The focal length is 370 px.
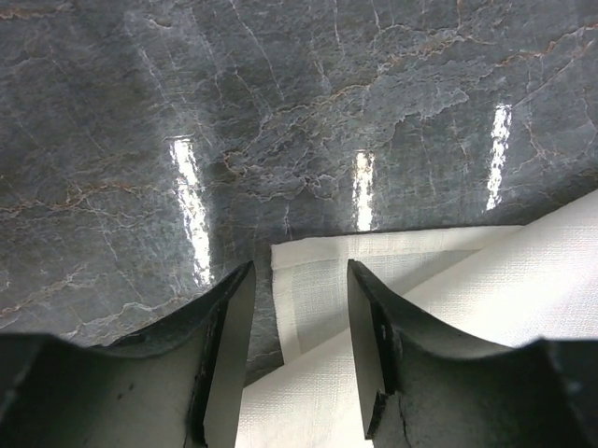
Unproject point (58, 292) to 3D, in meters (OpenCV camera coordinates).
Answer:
(-0.103, 0.028, 0.152)

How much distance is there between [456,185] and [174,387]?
0.133m

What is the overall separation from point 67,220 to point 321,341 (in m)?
0.120

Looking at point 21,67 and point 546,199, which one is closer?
point 21,67

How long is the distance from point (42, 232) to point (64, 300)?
1.21 inches

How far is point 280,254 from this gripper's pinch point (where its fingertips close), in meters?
0.012

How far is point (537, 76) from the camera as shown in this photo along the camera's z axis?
0.459ft

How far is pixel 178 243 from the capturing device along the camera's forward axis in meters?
0.150

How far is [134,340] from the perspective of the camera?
0.239 feet

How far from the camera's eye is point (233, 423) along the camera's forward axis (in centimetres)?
10.8

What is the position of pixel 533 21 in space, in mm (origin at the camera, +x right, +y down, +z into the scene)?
(84, -75, 133)

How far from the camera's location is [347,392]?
0.502 feet

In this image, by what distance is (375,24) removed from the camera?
0.421 feet

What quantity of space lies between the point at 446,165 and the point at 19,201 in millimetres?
167

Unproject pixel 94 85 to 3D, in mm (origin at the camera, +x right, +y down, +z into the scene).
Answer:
(-73, -49, 126)

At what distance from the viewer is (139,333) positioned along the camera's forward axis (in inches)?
3.11

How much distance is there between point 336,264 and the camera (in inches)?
6.31

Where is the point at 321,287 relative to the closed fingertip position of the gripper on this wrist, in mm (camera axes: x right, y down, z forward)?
(10, 9, 14)

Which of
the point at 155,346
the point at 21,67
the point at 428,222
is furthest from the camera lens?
the point at 428,222

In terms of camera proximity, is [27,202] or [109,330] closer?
[27,202]

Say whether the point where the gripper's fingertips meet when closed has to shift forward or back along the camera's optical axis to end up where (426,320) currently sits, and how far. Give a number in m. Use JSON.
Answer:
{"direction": "back", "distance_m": 0.059}

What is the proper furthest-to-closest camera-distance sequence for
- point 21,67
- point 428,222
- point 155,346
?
1. point 428,222
2. point 21,67
3. point 155,346

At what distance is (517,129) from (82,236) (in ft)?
0.590

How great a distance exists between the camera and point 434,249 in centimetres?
16.2

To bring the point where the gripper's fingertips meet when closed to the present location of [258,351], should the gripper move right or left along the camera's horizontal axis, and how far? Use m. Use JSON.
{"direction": "left", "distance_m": 0.020}

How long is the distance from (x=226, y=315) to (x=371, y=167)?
8.3 cm

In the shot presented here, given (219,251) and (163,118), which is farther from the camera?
(219,251)
